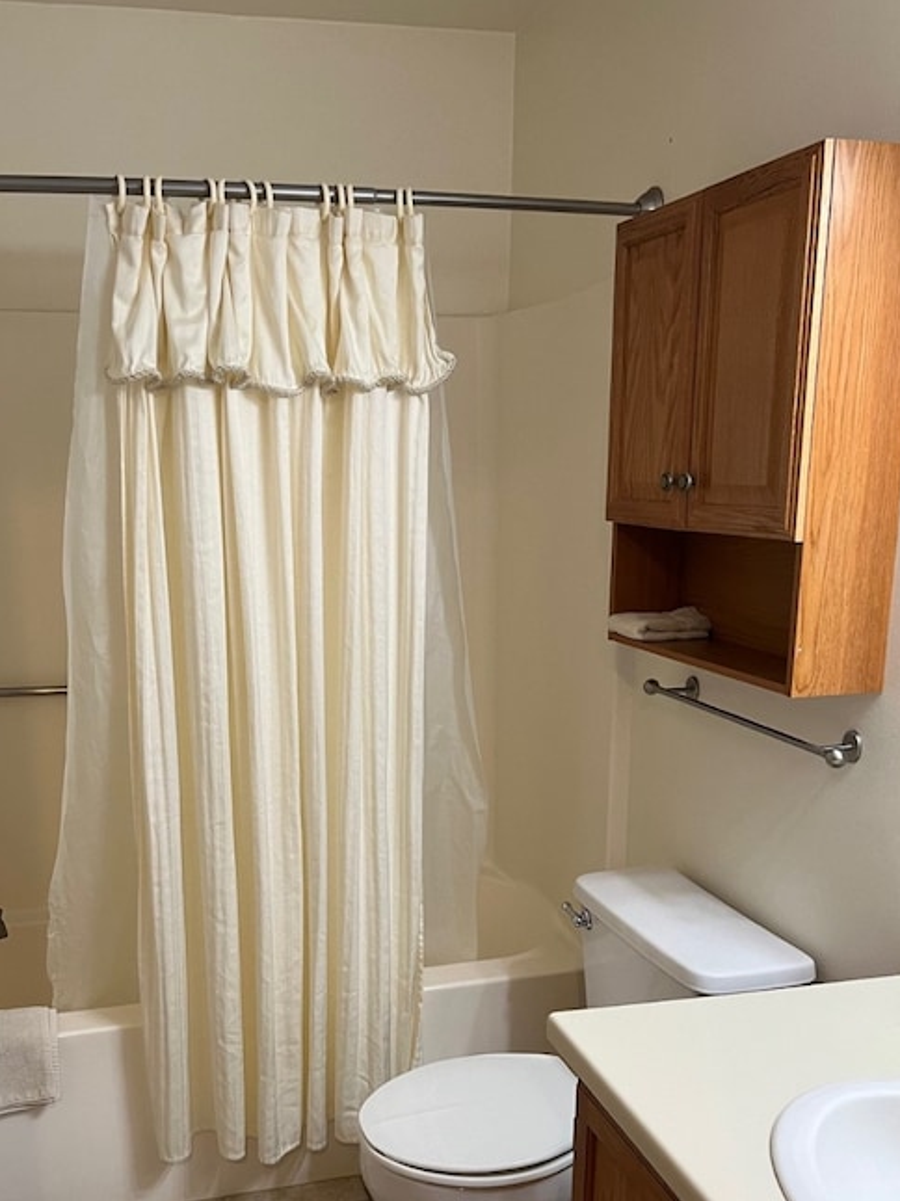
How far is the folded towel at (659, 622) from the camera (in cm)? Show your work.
Edges: (607, 627), (710, 622)
Actual size ≈ 18.4 cm
Size in the image = √((710 - 607)² + (627 - 622)²) = 103 px
Focal length ≈ 1190 px
Depth = focal length × actual size / size in the image = 1190 × 18.4 / 103 = 212.6 cm
